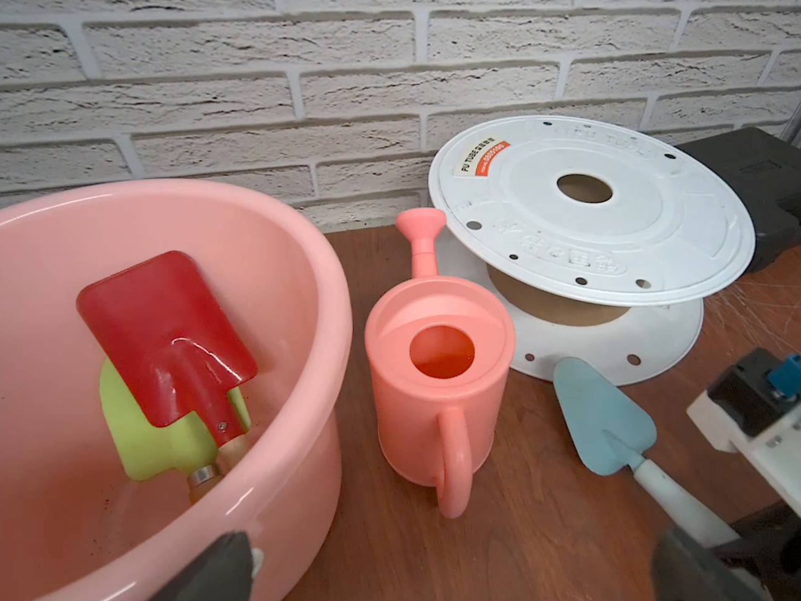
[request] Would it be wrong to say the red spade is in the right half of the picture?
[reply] yes
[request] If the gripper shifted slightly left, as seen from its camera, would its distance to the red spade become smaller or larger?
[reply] smaller
